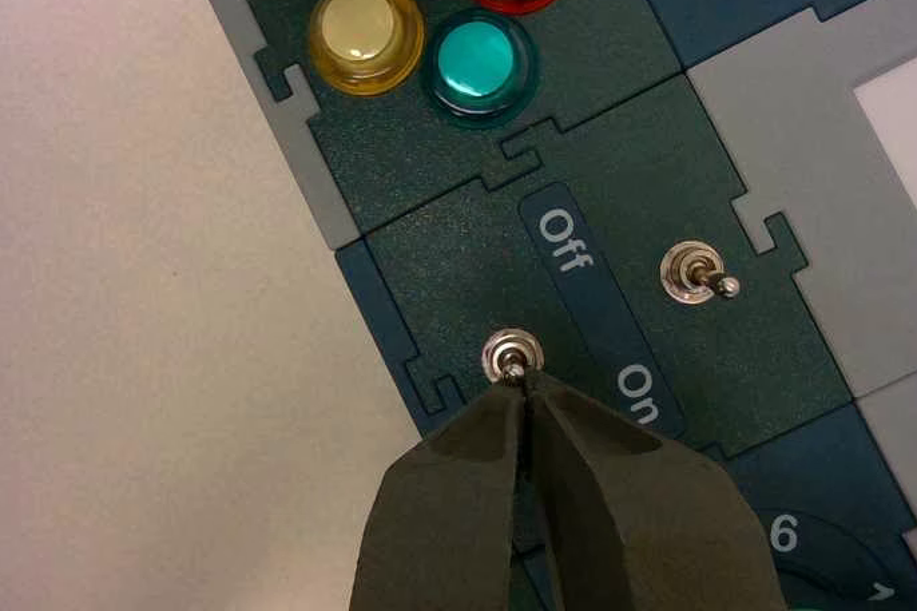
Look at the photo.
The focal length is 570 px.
Operator: To find the twin silver toggle at pixel 694,273 in a copy of this photo flipped top-to-bottom, should you look on the left or right?
Robot: Right
Operator: For someone behind the camera facing the same way, is the twin silver toggle at pixel 694,273 on their left-hand side?
Robot: No
